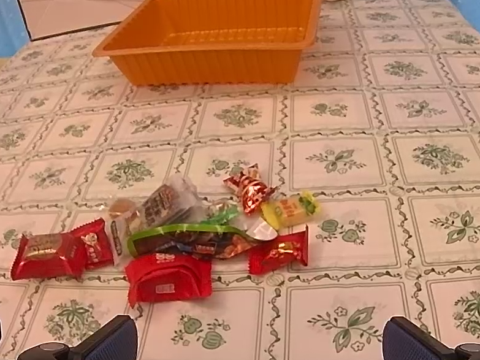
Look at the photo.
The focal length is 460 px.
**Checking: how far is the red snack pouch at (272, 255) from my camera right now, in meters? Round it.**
Looks like 0.33 meters.

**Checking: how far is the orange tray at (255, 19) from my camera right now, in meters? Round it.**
Looks like 0.64 meters.

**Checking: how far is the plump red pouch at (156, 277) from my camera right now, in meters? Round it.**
Looks like 0.32 meters.

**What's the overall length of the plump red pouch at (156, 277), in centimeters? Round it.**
close to 6 centimeters

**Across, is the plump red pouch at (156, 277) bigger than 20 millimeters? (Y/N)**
Y

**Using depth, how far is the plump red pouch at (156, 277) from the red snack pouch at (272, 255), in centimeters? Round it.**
It comes to 9 centimeters.

